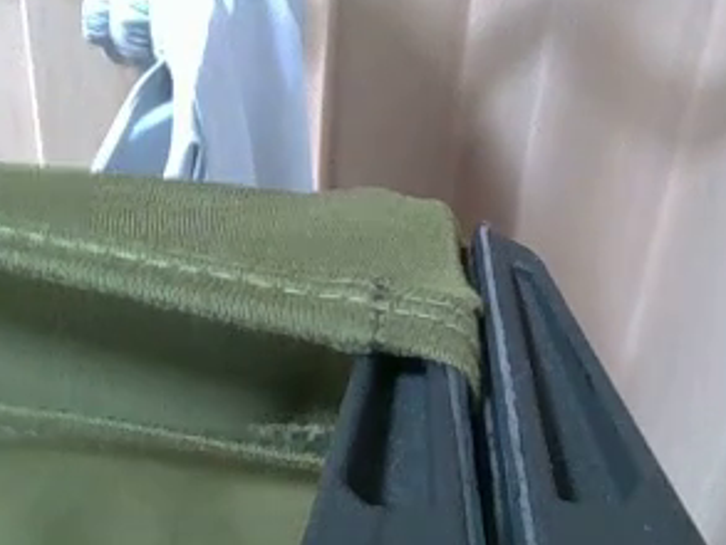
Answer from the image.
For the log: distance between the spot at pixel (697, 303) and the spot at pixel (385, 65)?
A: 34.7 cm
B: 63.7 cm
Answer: A
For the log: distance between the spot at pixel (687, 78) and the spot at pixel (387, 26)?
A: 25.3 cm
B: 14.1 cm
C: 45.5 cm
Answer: A
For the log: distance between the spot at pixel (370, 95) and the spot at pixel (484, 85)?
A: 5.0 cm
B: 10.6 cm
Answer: B
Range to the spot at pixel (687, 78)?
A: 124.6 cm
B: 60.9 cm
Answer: B
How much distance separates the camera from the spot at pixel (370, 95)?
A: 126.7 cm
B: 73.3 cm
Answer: B
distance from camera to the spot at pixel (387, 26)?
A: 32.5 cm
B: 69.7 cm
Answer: B
